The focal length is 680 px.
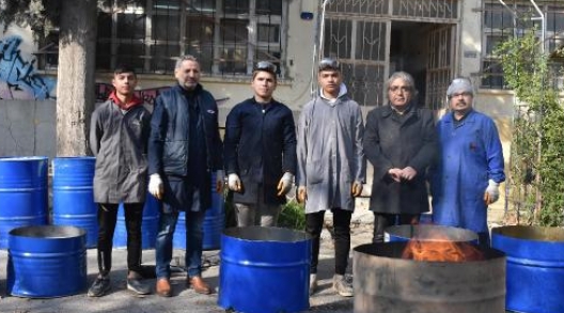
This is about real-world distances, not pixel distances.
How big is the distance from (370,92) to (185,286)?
5680mm

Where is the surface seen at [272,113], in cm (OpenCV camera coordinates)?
(-7, -35, 556)

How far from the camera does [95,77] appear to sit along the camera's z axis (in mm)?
10242

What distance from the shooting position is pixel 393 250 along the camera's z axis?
4148 millimetres

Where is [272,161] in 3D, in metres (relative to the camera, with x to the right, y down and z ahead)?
(-0.07, 0.04, 5.56)

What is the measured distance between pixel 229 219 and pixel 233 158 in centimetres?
251

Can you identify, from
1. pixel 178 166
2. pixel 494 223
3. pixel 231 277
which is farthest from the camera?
pixel 494 223

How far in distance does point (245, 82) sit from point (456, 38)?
3.38 meters

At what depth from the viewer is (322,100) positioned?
5.63 m

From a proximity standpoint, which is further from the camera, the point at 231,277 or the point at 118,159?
the point at 118,159

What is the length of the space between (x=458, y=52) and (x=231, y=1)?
11.9 ft

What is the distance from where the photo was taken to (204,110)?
5.50 metres

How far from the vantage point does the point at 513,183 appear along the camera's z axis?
933 cm

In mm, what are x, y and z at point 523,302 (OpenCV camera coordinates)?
(1586, 959, 4461)

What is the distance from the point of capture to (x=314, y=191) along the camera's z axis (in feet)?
18.2

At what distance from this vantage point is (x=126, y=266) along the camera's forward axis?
6634mm

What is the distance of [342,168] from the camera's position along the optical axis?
5.56 m

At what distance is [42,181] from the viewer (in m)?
7.08

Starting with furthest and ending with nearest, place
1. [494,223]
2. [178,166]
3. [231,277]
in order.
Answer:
[494,223] > [178,166] > [231,277]

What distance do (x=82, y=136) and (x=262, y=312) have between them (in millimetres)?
5108

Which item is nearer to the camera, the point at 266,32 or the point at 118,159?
the point at 118,159

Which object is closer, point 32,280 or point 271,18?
point 32,280

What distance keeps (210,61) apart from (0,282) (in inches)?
212
